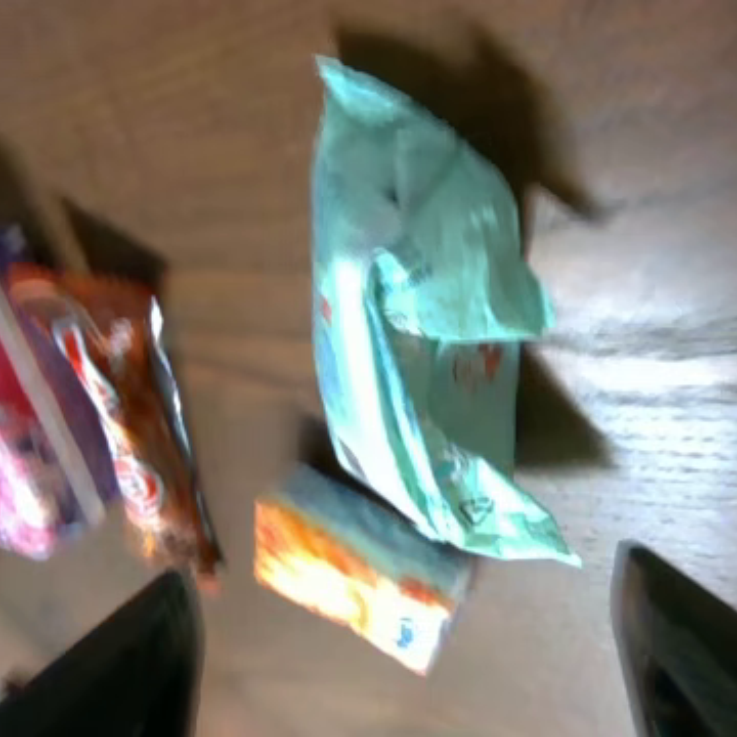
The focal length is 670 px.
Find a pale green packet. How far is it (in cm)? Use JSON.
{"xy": [430, 299], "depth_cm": 13.1}
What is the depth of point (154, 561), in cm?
30.2
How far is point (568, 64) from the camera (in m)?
0.130
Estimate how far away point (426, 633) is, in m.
0.208
